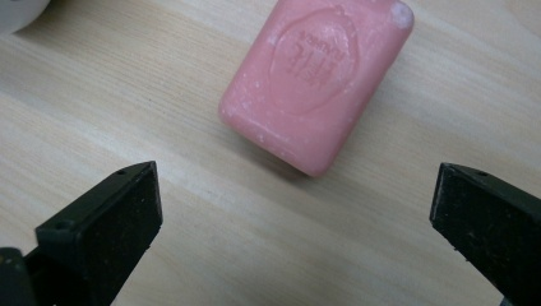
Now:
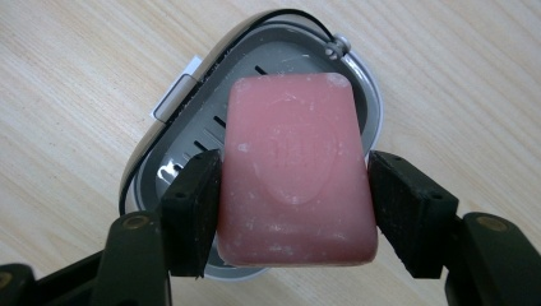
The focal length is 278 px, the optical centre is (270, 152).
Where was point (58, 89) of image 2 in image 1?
out of view
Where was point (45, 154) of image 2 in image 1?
out of view
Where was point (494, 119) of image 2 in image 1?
out of view
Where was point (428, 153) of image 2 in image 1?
out of view
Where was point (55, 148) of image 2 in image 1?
out of view
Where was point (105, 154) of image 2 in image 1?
out of view
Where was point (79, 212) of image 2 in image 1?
out of view
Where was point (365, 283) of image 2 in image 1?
[232, 74]
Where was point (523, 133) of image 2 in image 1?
out of view
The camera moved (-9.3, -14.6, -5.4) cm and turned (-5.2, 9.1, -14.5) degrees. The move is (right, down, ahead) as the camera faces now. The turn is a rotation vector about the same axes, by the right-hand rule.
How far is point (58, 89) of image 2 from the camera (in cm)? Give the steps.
Match in image 1: out of view, so can't triangulate
Depth by eye: about 17.0 cm
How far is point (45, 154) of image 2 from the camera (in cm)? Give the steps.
Match in image 1: out of view, so can't triangulate
Depth by eye: about 17.3 cm
